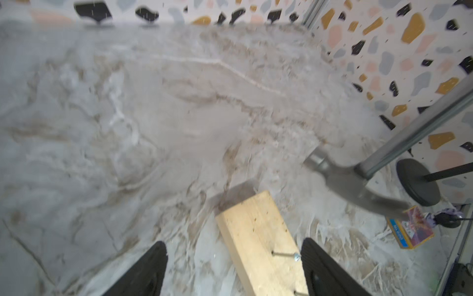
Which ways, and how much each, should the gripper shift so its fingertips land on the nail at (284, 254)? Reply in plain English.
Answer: To get to the nail at (284, 254): 66 mm right, 118 mm down and 74 mm forward.
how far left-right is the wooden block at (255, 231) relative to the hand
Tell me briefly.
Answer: Looks like 29 mm right.
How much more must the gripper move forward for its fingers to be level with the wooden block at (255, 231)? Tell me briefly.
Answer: 90 mm ahead.
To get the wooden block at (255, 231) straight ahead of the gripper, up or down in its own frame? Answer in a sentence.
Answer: For pointing at the wooden block at (255, 231), the required vertical shift in the gripper's own frame is down.
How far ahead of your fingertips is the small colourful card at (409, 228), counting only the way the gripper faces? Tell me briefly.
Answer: About 170 mm along the axis.
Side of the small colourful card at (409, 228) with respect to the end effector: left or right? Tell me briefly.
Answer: Right.
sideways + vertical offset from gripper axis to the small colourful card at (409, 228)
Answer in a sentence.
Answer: To center the small colourful card at (409, 228) on the tool axis, the gripper moves 352 mm right and 185 mm down.
